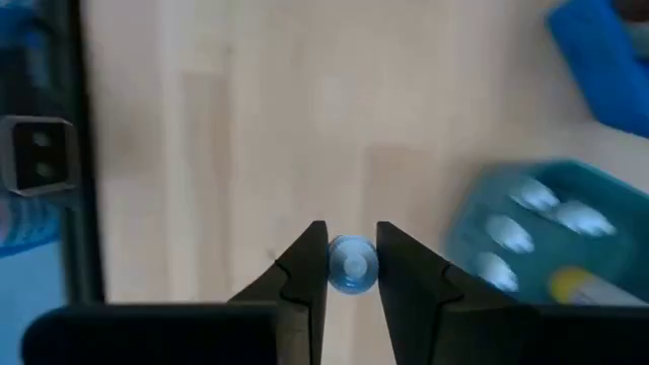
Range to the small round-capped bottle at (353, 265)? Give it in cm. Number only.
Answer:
8.9
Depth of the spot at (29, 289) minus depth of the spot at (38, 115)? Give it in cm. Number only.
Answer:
5.1
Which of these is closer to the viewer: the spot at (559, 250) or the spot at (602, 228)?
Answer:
spot at (602, 228)
